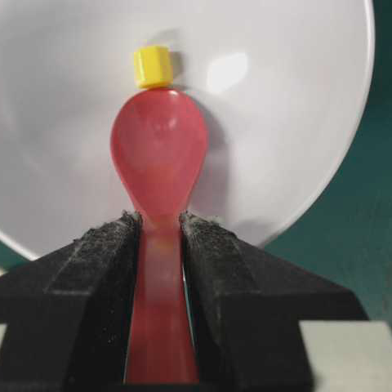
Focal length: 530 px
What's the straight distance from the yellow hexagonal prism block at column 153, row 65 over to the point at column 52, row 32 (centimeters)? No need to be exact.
5 cm
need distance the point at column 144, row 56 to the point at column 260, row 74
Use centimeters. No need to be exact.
5 cm
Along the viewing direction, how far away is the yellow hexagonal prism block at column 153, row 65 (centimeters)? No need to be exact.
21 cm
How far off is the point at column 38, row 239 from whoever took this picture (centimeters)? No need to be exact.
18 cm
